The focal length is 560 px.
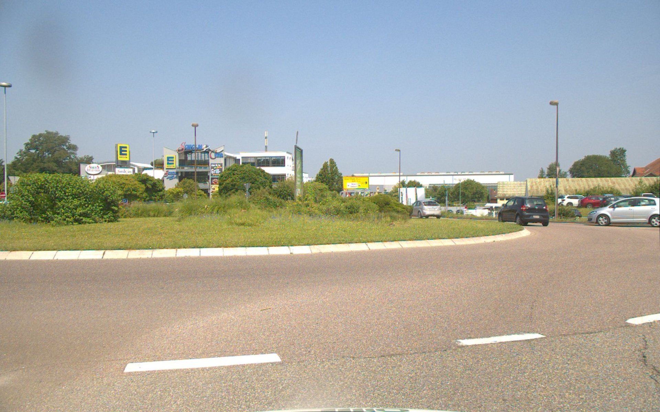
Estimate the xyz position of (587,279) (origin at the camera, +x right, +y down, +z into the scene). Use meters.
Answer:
(4.35, 1.27, 9.58)

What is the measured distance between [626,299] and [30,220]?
18255 mm

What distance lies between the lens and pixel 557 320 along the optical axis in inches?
263

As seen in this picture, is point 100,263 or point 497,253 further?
point 497,253

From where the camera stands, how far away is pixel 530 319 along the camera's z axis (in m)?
6.76

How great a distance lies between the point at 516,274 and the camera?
9.98 metres

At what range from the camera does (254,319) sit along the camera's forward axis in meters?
6.60

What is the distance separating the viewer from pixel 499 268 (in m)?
10.6

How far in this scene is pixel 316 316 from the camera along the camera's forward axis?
22.1 ft

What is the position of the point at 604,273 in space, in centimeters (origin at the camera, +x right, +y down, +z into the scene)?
(502, 125, 1036)

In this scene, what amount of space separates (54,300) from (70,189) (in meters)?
12.9

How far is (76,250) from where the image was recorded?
479 inches

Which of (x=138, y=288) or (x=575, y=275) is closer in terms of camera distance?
(x=138, y=288)

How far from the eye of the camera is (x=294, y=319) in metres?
6.61

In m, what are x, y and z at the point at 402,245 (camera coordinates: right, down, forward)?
(1.71, 1.06, 14.24)

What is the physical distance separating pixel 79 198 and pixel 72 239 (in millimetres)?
5560

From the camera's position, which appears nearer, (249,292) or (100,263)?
(249,292)

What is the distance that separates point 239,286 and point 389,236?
22.7 feet

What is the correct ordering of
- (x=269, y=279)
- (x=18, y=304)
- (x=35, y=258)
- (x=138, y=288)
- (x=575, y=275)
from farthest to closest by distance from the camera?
(x=35, y=258)
(x=575, y=275)
(x=269, y=279)
(x=138, y=288)
(x=18, y=304)

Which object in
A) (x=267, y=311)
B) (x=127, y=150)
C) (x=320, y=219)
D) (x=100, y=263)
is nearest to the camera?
(x=267, y=311)

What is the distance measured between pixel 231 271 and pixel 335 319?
376 centimetres

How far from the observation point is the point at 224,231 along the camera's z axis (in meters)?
15.8

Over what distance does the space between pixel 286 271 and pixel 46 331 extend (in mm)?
4577
